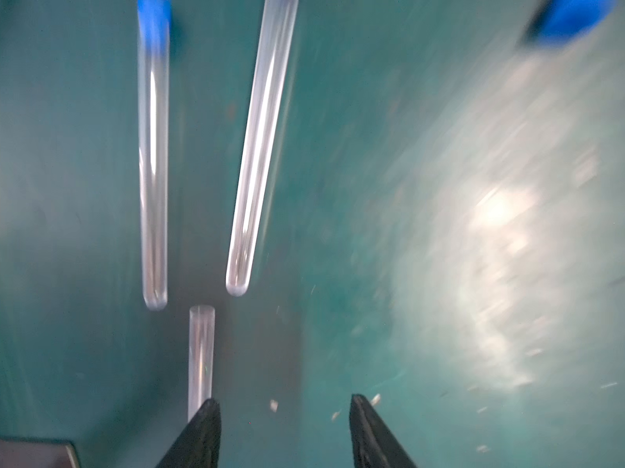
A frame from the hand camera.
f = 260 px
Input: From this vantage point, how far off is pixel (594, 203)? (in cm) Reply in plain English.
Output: Pixel (594, 203) appears at a camera distance of 12.3 centimeters.
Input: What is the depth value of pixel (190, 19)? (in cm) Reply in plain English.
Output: The estimated depth of pixel (190, 19) from the camera is 13.8 centimeters.
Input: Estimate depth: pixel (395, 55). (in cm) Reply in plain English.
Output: Looking through the camera, pixel (395, 55) is about 12.7 centimeters away.
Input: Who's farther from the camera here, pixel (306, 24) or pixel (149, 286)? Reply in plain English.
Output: Depth comparison of pixel (306, 24) and pixel (149, 286): the farther is pixel (149, 286).
